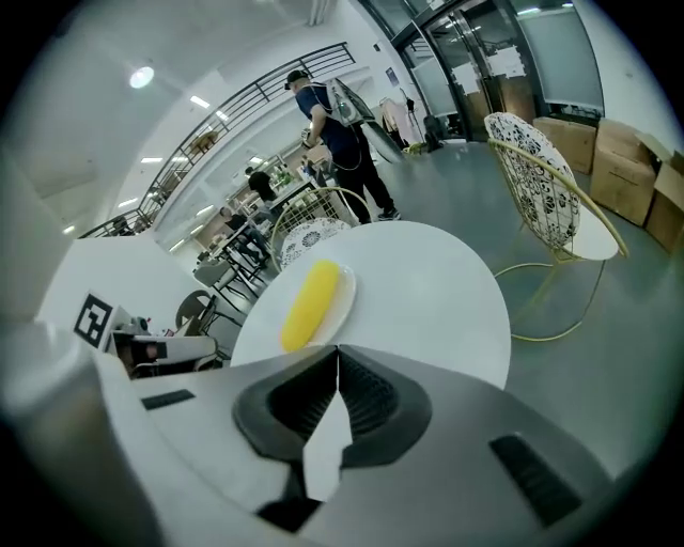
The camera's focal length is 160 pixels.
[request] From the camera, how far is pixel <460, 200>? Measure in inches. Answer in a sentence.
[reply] As far as I can tell, pixel <460, 200> is 61.9 in from the camera.
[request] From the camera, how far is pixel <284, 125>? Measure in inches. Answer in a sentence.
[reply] As far as I can tell, pixel <284, 125> is 126.2 in from the camera.
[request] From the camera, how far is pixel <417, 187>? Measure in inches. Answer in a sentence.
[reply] As far as I can tell, pixel <417, 187> is 86.5 in from the camera.
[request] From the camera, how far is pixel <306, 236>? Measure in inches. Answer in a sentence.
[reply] As far as I can tell, pixel <306, 236> is 33.5 in from the camera.
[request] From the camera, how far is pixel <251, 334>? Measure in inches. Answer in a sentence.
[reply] As far as I can tell, pixel <251, 334> is 12.9 in from the camera.
